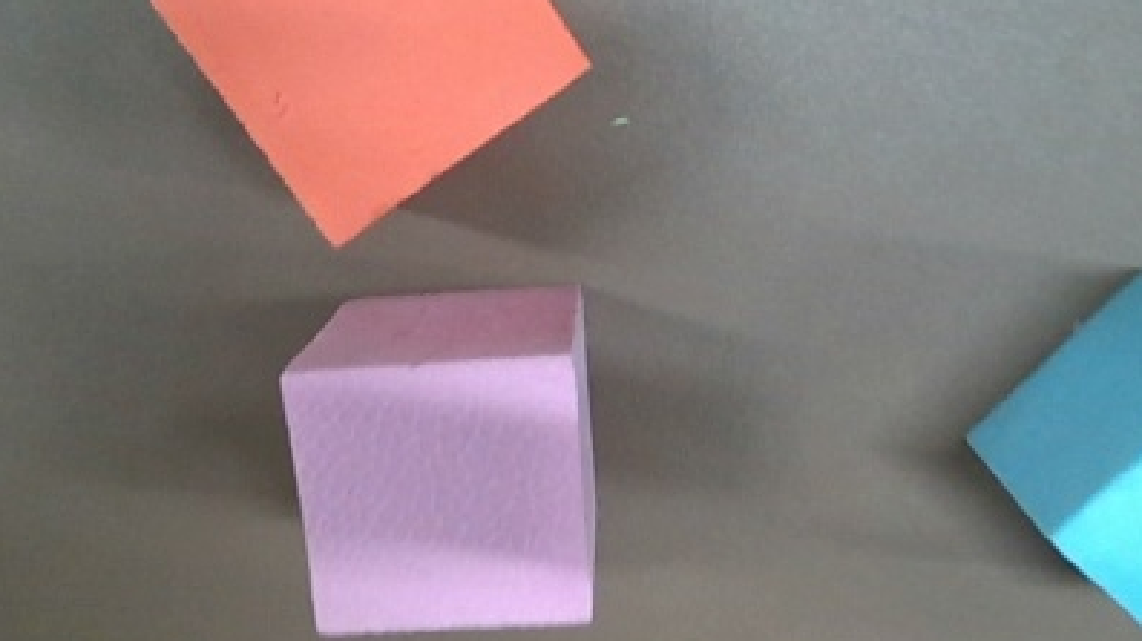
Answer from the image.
Picture a shutter sliding up over the image from the bottom. Which gets covered first: the orange block seen at (372, 24) or the purple block seen at (435, 409)?
the purple block

With image rows numbered from the top starting at zero, is the row number of the purple block seen at (435, 409) larger than that of the orange block seen at (372, 24)?
yes

